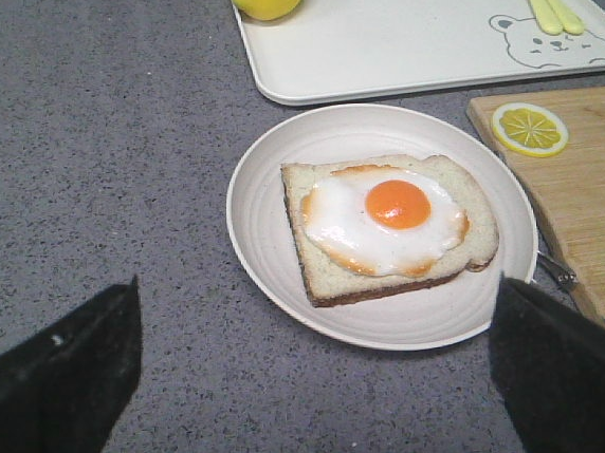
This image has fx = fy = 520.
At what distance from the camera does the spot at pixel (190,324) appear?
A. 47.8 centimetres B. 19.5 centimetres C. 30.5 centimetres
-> C
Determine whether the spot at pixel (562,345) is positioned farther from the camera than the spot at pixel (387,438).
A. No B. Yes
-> A
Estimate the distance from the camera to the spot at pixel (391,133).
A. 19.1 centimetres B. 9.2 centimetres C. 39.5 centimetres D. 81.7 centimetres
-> C
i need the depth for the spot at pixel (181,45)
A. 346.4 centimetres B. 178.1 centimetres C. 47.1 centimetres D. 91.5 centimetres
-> C
